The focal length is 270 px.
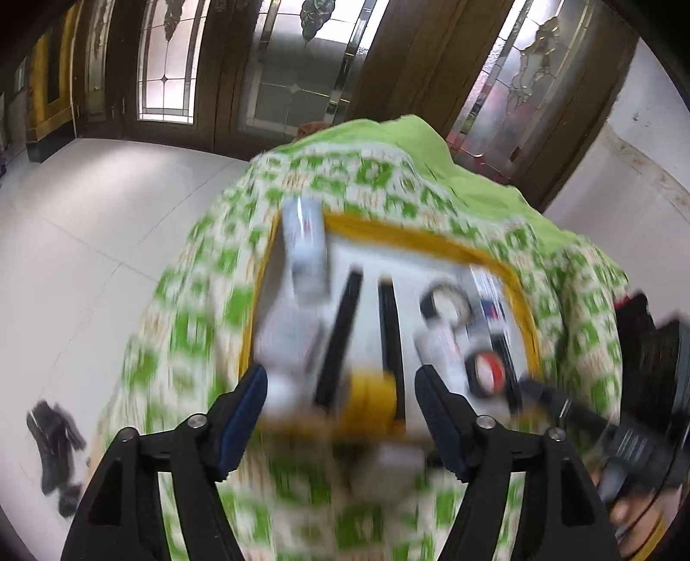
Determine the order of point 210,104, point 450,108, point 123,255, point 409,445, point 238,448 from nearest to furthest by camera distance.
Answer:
point 238,448 → point 409,445 → point 123,255 → point 450,108 → point 210,104

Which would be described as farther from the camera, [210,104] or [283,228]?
[210,104]

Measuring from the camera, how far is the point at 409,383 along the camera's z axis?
0.216 m

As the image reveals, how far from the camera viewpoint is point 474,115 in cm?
77.0

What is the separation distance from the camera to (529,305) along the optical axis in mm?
324

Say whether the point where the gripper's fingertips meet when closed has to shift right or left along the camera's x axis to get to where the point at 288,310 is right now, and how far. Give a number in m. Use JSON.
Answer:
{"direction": "left", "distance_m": 0.036}

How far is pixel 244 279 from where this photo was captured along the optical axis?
0.213 meters

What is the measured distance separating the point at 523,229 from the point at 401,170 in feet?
0.772

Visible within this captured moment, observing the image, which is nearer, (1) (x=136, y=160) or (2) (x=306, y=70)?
(2) (x=306, y=70)

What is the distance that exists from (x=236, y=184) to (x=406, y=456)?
1.181 feet

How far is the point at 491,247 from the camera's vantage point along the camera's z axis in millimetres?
361

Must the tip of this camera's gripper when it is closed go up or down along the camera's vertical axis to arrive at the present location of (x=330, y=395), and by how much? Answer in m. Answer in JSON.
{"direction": "down", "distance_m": 0.036}

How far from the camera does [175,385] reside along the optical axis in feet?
0.497

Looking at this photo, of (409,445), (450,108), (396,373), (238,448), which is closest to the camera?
(238,448)

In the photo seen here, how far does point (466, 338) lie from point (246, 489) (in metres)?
0.251

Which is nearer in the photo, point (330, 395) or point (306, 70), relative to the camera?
point (330, 395)

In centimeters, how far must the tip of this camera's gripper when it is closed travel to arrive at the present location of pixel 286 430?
5.6

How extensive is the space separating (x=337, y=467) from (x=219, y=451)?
0.133 metres

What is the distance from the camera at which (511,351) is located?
0.893 feet

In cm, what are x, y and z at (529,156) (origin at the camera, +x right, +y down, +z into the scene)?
(81.3, -60.6, 80.3)

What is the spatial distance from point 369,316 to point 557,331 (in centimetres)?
29.9

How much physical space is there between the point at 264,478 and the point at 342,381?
0.309 ft

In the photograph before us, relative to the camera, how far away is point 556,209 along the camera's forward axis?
2.875ft

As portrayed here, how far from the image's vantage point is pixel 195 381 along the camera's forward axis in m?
0.155

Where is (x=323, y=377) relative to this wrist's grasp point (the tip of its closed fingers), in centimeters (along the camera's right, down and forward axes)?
(-1.2, 2.4, 5.6)

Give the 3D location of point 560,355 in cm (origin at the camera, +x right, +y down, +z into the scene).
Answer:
(32.4, 8.5, 28.3)

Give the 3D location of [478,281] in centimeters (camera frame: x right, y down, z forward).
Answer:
(15.2, -1.8, 26.5)
